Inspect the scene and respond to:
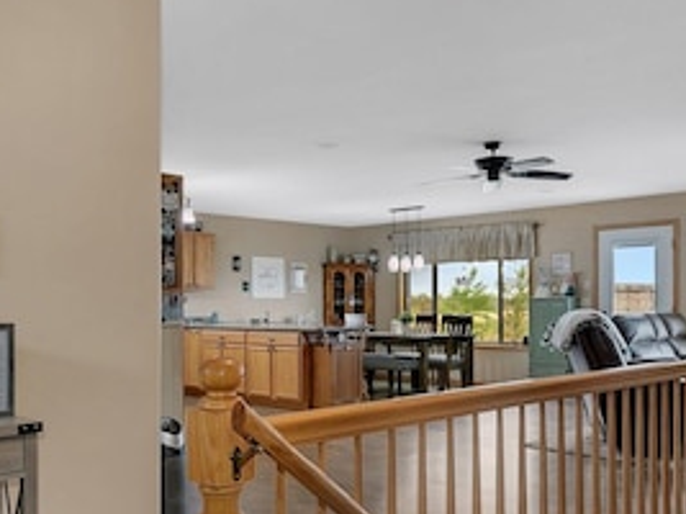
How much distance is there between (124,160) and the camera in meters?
2.74

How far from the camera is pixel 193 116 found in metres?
5.32

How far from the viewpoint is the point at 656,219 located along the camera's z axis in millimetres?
8903

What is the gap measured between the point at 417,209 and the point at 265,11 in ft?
22.4

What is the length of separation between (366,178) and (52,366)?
5.53m

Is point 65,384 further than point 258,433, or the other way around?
point 65,384

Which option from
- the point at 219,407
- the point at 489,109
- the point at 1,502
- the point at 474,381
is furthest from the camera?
the point at 474,381

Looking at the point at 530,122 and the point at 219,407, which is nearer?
the point at 219,407

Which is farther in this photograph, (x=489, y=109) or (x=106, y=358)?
(x=489, y=109)

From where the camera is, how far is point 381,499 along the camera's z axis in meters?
4.40

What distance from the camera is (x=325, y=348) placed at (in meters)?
7.92

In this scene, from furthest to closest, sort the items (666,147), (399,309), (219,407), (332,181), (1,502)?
(399,309) → (332,181) → (666,147) → (1,502) → (219,407)

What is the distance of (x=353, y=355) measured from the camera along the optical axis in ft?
26.8

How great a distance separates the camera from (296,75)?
4.41 metres

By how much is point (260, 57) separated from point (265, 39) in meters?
0.26

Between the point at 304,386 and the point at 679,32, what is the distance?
5.28 meters

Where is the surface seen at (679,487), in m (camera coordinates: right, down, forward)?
(1.21, 0.83, 2.68)

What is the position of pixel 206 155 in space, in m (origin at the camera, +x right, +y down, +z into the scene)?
(-1.16, -0.85, 6.54)

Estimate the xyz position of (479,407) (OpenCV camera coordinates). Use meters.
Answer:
(0.34, 0.38, 1.88)

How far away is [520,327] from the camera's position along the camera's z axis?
33.4 ft

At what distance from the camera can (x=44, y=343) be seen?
97.6 inches

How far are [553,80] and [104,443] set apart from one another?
3.26m

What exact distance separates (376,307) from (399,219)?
1.47 metres
